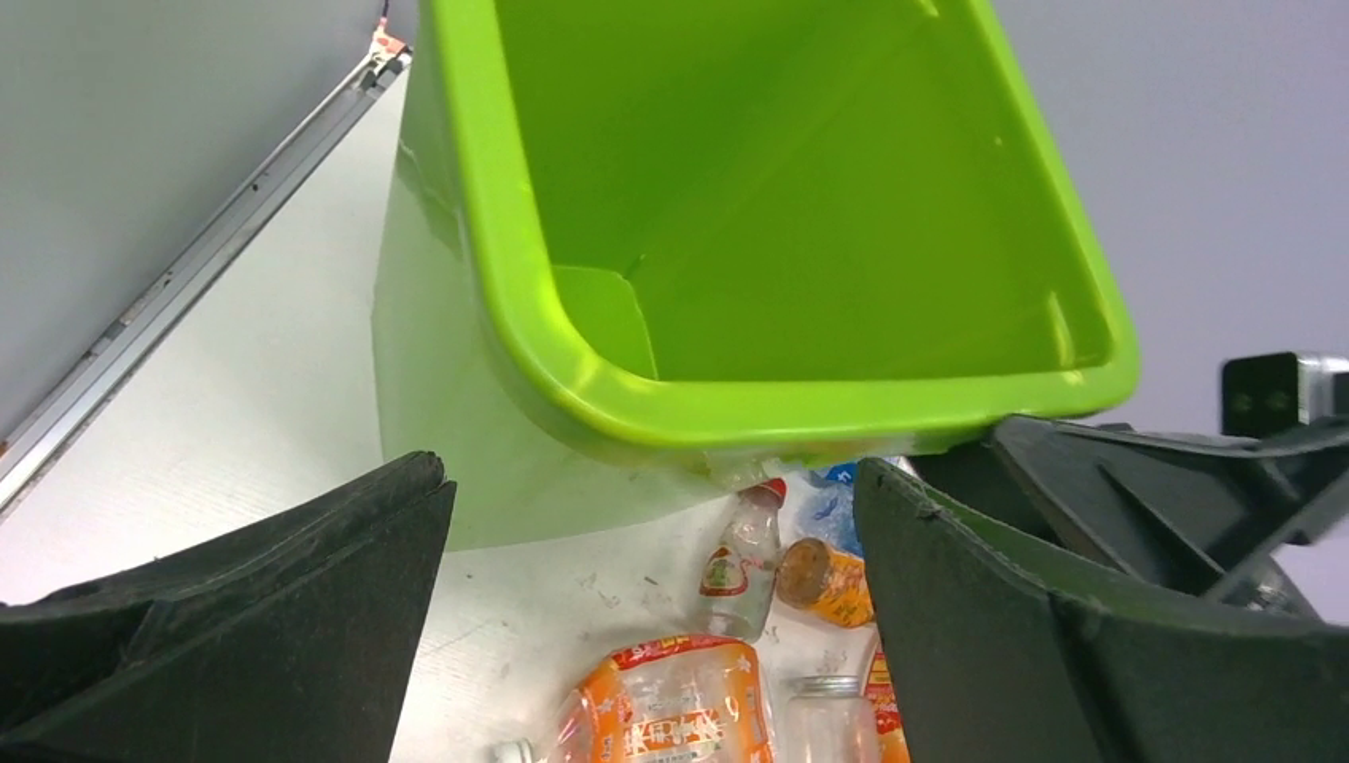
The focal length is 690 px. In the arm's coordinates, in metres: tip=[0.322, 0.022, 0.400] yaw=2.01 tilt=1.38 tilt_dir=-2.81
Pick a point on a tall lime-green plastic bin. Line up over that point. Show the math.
Tall lime-green plastic bin: pixel (742, 266)
Where the gripper would land: (381, 643)
Error right in the image ≈ 0.167 m
Error up in the image ≈ 0.241 m
Image right, in the arm's axes = (cos(yaw), sin(yaw)) = (cos(2.01), sin(2.01)) = (-0.425, 0.905)
Image up, in the arm's axes = (-sin(yaw), cos(yaw)) = (-0.905, -0.425)
Move = error right × image right + error up × image up = 0.167 × (-0.425, 0.905) + 0.241 × (-0.905, -0.425) = (-0.289, 0.049) m
Target = tip + move = (0.322, 0.022) + (-0.289, 0.049) = (0.033, 0.071) m
Distance to move = √((-0.289)² + 0.049²) = 0.293 m
Lined up to begin with (within 0.02 m)? 0.293 ≥ 0.02, so no
